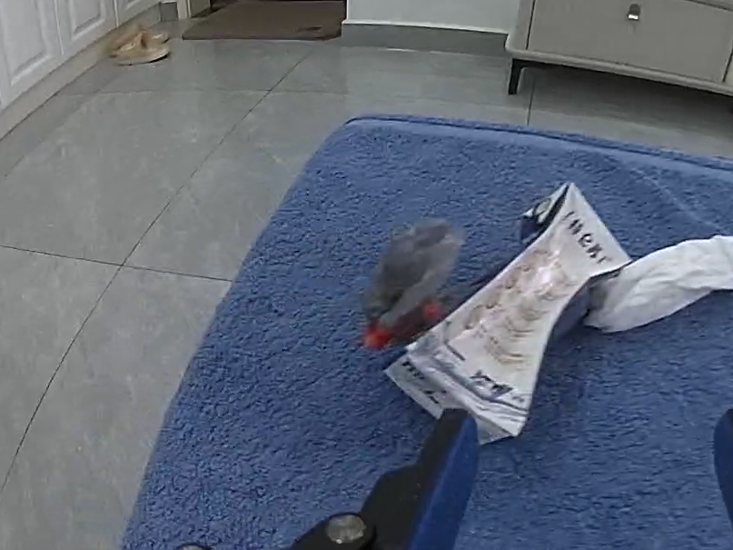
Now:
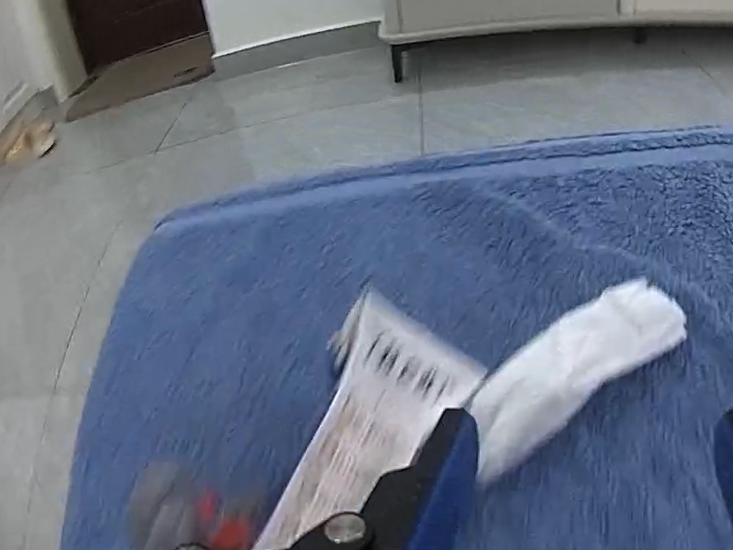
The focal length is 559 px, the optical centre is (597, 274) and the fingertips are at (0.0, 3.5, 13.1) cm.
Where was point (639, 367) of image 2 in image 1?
[723, 297]
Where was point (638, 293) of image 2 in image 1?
out of view
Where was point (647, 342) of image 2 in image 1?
out of view
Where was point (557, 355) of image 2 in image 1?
[680, 260]
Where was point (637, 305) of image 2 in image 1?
out of view
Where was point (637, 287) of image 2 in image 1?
out of view
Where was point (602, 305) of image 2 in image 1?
[713, 242]
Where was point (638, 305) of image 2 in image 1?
out of view
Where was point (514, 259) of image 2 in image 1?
[645, 214]
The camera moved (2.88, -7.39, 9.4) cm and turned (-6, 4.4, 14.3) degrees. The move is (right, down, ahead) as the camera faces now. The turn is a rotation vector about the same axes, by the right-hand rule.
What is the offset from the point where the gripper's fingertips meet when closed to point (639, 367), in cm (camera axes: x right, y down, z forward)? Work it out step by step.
Match in image 1: (723, 297)
Lens distortion: small
With the camera's turn undone = (723, 297) rotated by (6, -4.4, -14.3) degrees = (674, 213)
Parallax in y = 213 − 367 = -154 px
Pixels from centre = 213 − 274 = -61 px
Depth = (focal length × move down − pixels from centre × move ahead) / parallax = (559 × (-7.39) − (-61) × 9.4) / (-154) = (-4131.01 − (-573.4)) / (-154) = -3557.61 / (-154) = 23.1 cm
Right of the camera = (x − centre x) × depth / focal length = (639 − 597) × 23.1 / 559 = 1.7 cm
Down from the camera = (y − centre y) × depth / focal length = (367 − 274) × 23.1 / 559 = 3.8 cm
From the fingertips = (right, down, depth) − fingertips = (1.7, 3.8, 23.1) − (0.0, 3.5, 13.1) = (1.7, 0.3, 10.0) cm
Between the fingers? no
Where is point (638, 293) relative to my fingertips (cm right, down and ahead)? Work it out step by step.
Match in image 1: out of view, so can't triangulate
Depth by eye ≈ 22.2 cm
Right of the camera = (x − centre x) × depth / focal length = (638 − 597) × 22.2 / 559 = 1.6 cm
Down from the camera = (y − centre y) × depth / focal length = (293 − 274) × 22.2 / 559 = 0.8 cm
From the fingertips = (right, down, depth) − fingertips = (1.6, 0.8, 22.2) − (0.0, 3.5, 13.1) = (1.6, -2.7, 9.1) cm
Between the fingers? no
